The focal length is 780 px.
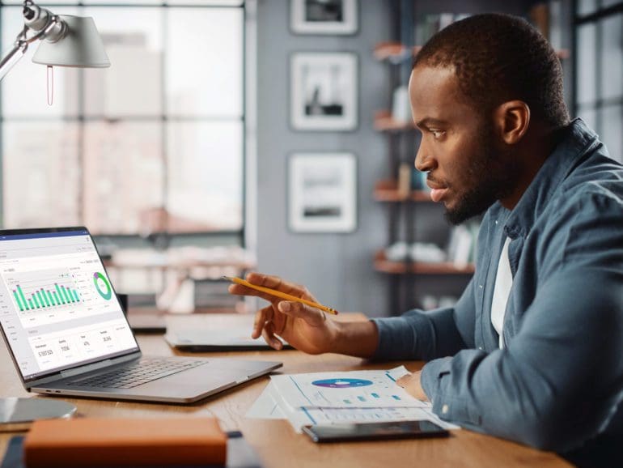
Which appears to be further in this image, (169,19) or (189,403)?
(169,19)

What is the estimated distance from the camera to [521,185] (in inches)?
53.7

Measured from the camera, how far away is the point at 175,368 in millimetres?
1382

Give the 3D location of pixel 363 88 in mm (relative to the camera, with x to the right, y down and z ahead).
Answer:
(349, -971, 5223)

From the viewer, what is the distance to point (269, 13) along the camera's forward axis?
5.15 m

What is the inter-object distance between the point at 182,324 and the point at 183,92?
12.9ft

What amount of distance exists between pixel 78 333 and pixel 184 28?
15.3 feet

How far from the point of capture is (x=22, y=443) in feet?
2.78

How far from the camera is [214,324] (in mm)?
2061

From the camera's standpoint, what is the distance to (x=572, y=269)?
106cm

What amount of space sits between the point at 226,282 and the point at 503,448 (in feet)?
11.9

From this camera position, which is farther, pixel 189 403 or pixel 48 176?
pixel 48 176

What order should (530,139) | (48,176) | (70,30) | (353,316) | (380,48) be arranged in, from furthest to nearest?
(48,176) > (380,48) > (353,316) > (70,30) > (530,139)

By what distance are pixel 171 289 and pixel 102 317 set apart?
4204 mm

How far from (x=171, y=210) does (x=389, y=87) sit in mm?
1826

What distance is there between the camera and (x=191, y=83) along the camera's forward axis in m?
5.75

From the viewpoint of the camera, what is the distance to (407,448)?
0.96m

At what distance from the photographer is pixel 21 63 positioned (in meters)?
5.79

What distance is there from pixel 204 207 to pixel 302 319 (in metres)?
4.43

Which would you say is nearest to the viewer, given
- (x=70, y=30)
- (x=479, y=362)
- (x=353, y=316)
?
(x=479, y=362)

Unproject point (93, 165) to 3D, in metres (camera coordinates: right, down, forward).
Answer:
(-1.63, -0.51, 5.82)

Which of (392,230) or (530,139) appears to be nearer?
(530,139)

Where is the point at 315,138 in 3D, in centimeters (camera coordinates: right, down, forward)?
(2, -64, 518)
